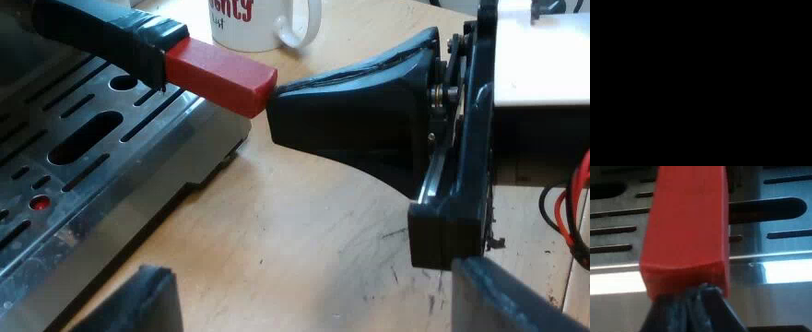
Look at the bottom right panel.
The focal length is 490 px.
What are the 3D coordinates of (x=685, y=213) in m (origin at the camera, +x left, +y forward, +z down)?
(0.004, 0.128, -0.009)

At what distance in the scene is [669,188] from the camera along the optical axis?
5.29 inches

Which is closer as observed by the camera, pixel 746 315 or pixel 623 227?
pixel 746 315

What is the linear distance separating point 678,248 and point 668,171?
29 mm

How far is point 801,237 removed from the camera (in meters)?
0.253

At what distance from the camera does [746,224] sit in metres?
0.268

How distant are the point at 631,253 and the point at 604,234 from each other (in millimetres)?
26

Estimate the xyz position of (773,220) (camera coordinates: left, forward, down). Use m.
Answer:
(-0.040, 0.278, -0.016)

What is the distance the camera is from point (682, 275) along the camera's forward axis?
117 mm

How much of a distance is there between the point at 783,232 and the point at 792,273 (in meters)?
0.026

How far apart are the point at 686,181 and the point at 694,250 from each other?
0.025 m

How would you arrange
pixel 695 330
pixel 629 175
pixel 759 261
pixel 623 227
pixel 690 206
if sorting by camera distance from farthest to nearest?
pixel 629 175 → pixel 623 227 → pixel 759 261 → pixel 690 206 → pixel 695 330

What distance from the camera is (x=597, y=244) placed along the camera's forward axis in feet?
0.909

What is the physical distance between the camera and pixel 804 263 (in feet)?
0.796

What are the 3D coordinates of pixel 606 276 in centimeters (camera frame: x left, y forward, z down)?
(5.0, 26.0, 1.4)

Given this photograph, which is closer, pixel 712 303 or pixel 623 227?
pixel 712 303

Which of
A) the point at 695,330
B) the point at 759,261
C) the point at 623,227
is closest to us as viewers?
the point at 695,330

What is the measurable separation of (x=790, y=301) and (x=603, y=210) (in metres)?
0.126

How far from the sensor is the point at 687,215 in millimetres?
128

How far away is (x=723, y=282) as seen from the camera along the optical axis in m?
0.120

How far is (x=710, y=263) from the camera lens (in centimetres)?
11.5

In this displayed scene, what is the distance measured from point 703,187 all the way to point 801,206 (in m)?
0.152

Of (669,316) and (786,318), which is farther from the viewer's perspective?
(786,318)
